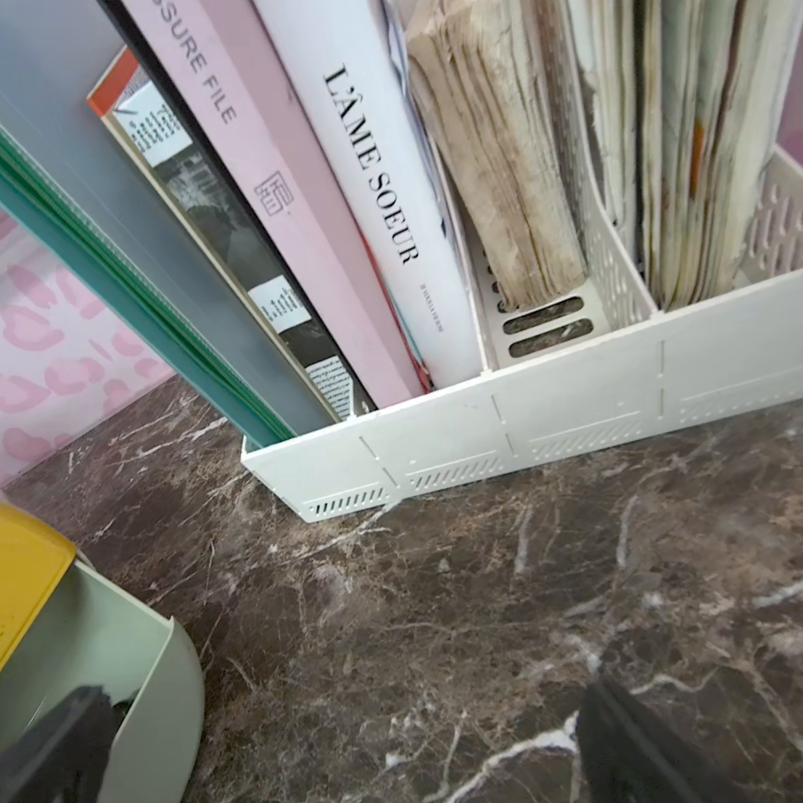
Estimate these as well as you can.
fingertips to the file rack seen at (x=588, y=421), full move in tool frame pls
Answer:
0.143 metres right, 0.031 metres down and 0.194 metres forward
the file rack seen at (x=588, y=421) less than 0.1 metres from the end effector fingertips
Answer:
No
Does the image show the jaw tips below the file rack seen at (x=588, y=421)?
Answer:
Yes
